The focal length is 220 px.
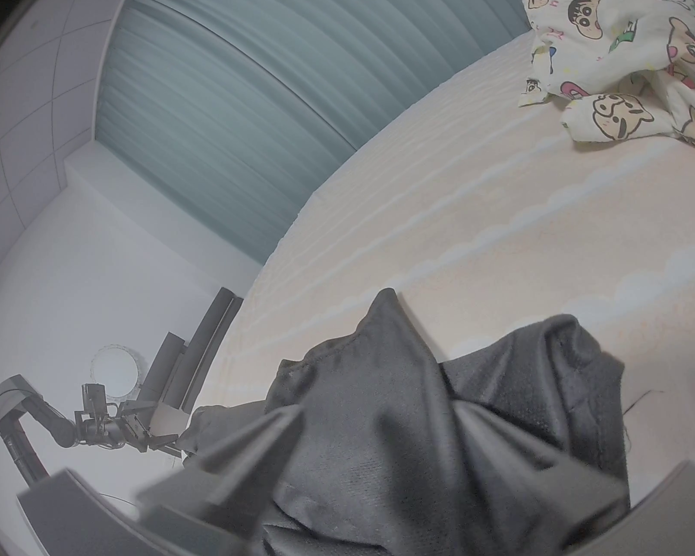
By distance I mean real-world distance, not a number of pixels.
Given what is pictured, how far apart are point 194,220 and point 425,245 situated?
253.8 cm

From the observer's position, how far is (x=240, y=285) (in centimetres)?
219.6

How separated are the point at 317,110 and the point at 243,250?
5.389ft

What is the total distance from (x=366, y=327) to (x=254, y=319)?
438 mm

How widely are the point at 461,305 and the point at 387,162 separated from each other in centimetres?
42.4

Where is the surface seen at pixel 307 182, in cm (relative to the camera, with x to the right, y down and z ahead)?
(-31.3, -73.8, 166.2)

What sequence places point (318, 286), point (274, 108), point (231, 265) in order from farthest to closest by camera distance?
point (231, 265) > point (274, 108) > point (318, 286)

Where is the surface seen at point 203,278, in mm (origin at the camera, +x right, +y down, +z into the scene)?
(-1404, -12, 1990)

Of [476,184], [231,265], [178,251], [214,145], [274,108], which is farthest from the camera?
[231,265]

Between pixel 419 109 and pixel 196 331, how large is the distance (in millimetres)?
2154

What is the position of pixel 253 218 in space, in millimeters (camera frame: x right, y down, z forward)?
(-888, -561, 2029)

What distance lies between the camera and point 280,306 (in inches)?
15.68

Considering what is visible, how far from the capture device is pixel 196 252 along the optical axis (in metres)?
1.986

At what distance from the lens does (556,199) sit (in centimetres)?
10.1

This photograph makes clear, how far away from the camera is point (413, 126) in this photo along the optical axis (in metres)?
0.511

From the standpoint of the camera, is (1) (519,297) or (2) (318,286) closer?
(1) (519,297)

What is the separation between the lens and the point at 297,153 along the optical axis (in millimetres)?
1491

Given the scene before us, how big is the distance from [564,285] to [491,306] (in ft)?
0.127

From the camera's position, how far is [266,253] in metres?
2.352

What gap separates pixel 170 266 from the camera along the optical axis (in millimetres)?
1812

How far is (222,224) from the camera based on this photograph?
2123 mm

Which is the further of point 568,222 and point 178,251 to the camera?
point 178,251

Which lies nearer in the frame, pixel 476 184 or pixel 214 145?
pixel 476 184
